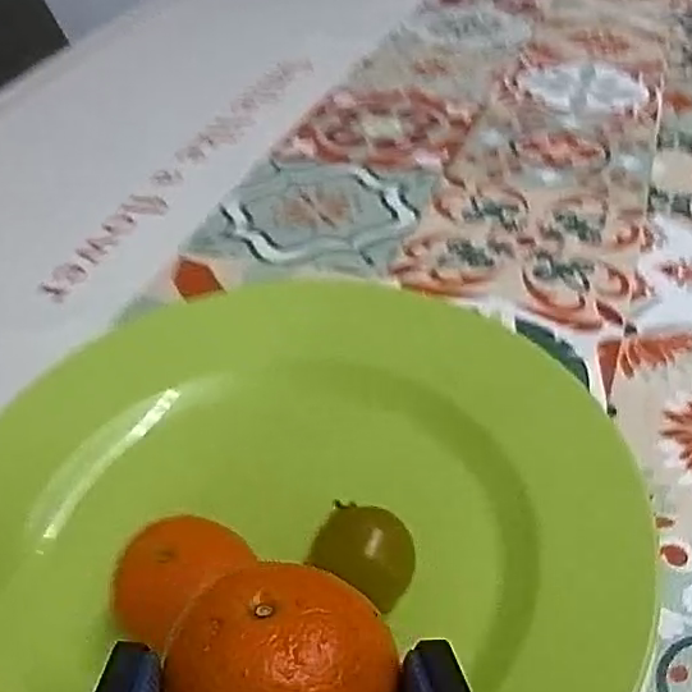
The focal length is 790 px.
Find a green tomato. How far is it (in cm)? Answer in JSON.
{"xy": [365, 546], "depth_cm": 19.9}
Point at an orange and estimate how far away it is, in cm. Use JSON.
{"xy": [279, 667], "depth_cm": 11.4}
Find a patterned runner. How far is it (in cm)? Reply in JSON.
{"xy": [577, 147], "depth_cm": 37.1}
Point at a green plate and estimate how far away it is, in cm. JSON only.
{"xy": [251, 407], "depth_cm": 26.8}
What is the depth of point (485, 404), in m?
0.242
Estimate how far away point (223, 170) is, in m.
0.402
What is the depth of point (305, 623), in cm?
11.8
